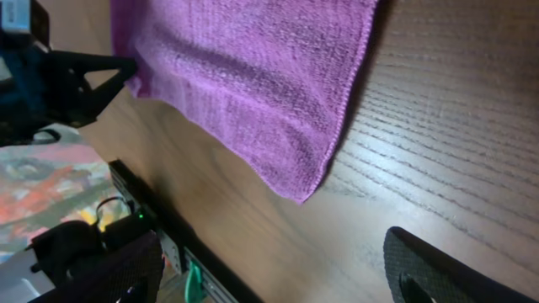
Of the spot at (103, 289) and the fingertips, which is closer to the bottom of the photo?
The spot at (103, 289).

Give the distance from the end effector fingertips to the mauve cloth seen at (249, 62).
~15.6 cm.

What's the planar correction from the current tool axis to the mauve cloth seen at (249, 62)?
1.4 cm to the left and 4.5 cm up.

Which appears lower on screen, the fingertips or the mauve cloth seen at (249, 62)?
The fingertips.

